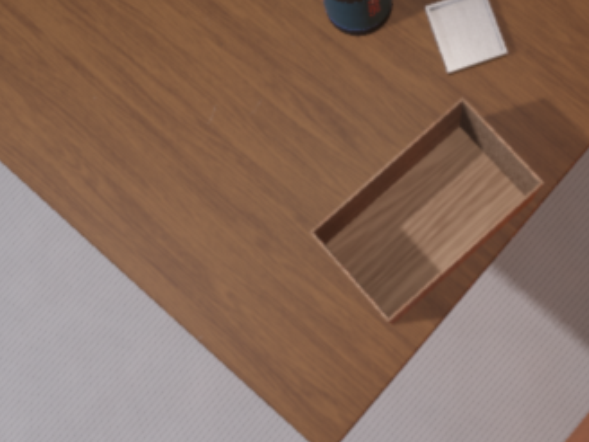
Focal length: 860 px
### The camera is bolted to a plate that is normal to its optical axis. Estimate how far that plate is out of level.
Approximately 12°

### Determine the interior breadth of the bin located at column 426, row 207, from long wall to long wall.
Approximately 9.3 cm

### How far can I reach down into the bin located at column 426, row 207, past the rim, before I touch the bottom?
Approximately 8.4 cm

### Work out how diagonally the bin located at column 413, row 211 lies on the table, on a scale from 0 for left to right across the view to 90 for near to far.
Approximately 41°

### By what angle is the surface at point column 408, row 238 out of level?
Approximately 0°

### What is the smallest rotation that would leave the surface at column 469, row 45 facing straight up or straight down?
Approximately 0°

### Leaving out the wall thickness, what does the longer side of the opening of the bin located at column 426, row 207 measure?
Approximately 16.5 cm

